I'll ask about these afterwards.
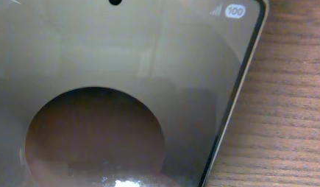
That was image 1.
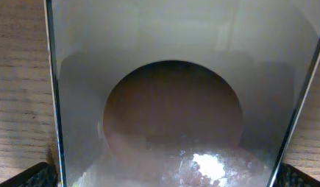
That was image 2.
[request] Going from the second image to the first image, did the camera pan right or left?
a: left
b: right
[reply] b
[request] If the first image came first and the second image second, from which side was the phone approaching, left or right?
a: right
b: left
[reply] b
